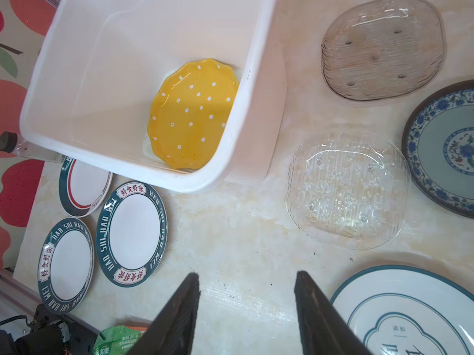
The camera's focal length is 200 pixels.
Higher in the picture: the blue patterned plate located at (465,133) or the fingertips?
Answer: the blue patterned plate located at (465,133)
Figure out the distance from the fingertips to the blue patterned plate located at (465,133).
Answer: 31.7 centimeters
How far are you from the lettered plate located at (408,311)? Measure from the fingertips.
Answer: 25.0 centimeters
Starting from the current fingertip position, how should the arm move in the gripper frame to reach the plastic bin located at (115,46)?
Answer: left 22.9 centimeters, then up 11.7 centimeters, then forward 34.1 centimeters
